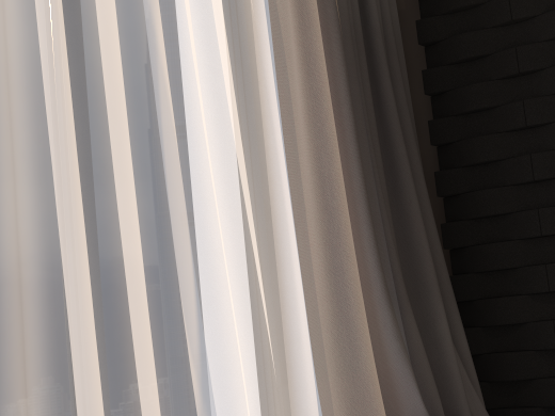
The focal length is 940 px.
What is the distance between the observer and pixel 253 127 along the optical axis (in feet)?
8.76

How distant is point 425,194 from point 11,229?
198cm

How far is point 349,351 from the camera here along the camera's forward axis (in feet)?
9.29

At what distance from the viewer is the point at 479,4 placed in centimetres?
345

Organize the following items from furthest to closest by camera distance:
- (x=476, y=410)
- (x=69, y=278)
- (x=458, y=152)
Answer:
(x=458, y=152) → (x=476, y=410) → (x=69, y=278)

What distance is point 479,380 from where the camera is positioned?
3.43 metres

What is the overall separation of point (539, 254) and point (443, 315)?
434 mm

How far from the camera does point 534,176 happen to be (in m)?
3.28

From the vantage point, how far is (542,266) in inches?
128

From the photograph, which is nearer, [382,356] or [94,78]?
[94,78]

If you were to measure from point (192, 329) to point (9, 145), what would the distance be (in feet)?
2.06

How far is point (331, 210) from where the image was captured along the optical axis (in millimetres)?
2870

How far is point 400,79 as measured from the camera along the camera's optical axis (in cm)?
353

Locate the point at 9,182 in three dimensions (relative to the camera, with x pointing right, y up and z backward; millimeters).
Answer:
(-479, 47, -1776)

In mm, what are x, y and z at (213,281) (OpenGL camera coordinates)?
(-152, -178, -2357)

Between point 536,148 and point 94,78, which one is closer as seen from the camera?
point 94,78

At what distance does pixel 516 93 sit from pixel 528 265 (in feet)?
2.07

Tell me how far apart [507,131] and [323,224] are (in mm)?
927

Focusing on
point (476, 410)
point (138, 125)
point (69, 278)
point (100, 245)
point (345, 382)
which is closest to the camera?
point (69, 278)

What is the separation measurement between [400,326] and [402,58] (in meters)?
1.14

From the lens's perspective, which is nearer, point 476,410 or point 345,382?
point 345,382

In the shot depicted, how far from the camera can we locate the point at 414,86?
3683mm

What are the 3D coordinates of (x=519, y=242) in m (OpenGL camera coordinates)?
(0.87, -0.13, -3.33)
